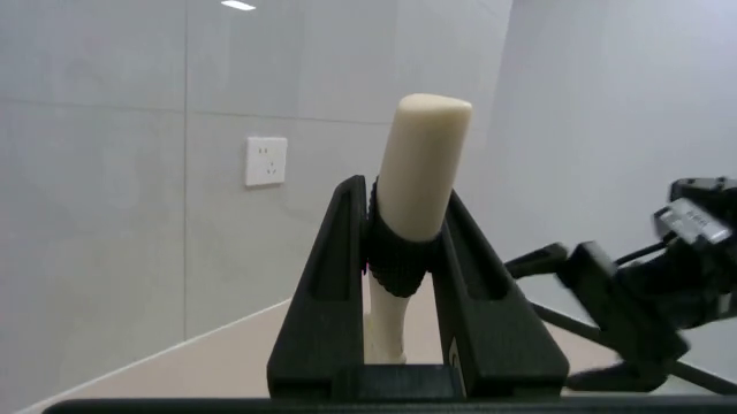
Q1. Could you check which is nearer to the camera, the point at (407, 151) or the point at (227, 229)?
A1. The point at (407, 151).

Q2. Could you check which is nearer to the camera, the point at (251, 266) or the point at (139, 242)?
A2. The point at (139, 242).

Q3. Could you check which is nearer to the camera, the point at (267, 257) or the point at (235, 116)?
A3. The point at (235, 116).

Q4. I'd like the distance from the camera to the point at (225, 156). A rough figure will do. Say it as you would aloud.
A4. Twenty-two inches.

